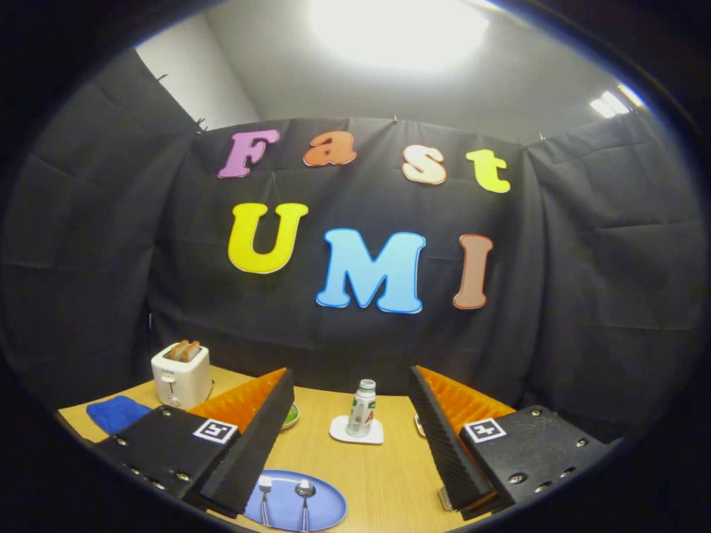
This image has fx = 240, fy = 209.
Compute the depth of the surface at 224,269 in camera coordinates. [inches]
35.9

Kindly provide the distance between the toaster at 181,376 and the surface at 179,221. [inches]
36.0

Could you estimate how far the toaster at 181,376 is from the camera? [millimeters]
401

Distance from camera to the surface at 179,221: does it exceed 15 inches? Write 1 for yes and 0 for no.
1

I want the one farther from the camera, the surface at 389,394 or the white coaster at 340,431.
surface at 389,394

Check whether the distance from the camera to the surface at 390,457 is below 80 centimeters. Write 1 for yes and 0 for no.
1

